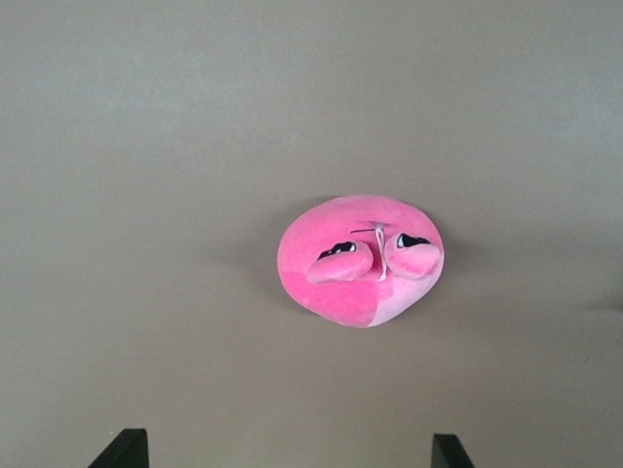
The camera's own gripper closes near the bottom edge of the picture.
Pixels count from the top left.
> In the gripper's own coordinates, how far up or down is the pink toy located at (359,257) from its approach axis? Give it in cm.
Up by 6.0 cm.
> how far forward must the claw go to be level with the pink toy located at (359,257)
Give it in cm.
About 28.1 cm.
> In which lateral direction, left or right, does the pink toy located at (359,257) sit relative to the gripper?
Right.
